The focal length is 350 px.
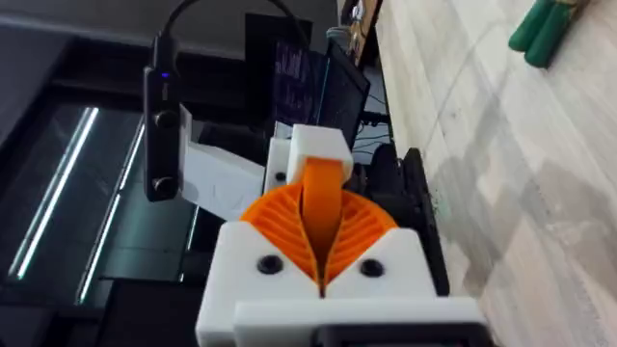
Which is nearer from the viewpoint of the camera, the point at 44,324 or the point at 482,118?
the point at 482,118

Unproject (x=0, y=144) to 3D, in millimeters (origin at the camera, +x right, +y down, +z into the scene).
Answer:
(-2182, -168, 2463)

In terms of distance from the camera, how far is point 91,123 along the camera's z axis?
3044mm

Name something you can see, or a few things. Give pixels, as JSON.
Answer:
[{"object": "holder", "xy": [318, 145]}]

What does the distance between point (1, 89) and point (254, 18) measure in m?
2.237

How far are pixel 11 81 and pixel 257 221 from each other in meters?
3.505

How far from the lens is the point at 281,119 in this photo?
128.6 centimetres

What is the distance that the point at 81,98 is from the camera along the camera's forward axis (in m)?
2.985

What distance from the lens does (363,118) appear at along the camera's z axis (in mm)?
1122

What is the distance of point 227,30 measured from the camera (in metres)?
3.087

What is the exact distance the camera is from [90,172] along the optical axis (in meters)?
2.916

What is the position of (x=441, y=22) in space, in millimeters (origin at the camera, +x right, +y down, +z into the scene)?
(163, -186, 449)

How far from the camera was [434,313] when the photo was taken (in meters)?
0.105

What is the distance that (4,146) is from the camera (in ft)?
8.173

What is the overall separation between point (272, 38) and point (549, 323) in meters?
1.841

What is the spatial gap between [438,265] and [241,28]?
3104 millimetres

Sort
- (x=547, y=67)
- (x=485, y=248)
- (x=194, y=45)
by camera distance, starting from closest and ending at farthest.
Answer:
(x=547, y=67), (x=485, y=248), (x=194, y=45)

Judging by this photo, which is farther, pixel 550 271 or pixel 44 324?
pixel 44 324
